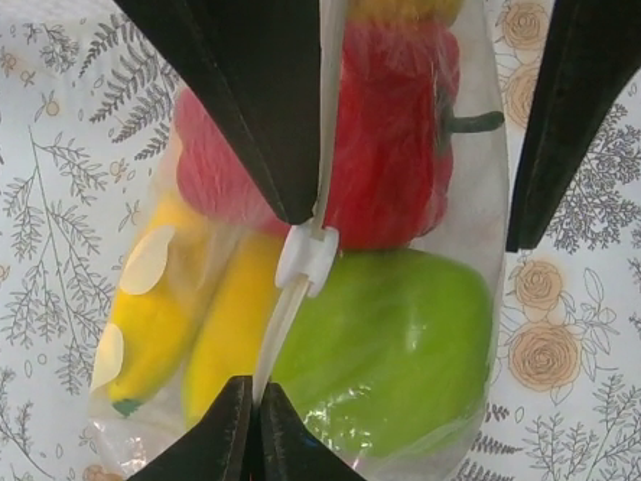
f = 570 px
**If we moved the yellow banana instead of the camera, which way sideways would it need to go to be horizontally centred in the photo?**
right

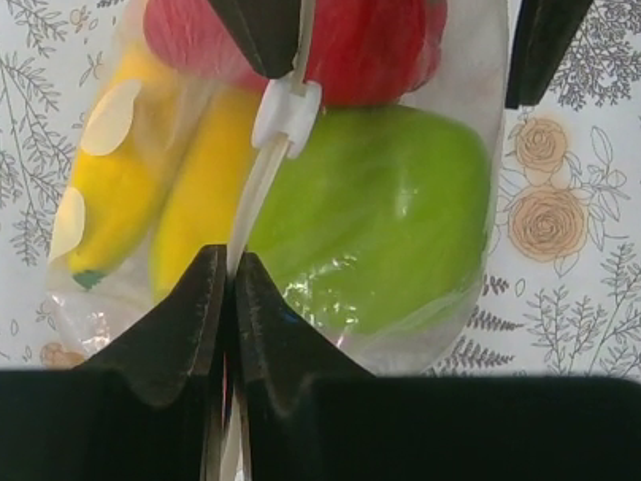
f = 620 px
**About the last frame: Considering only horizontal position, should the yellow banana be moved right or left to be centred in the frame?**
right

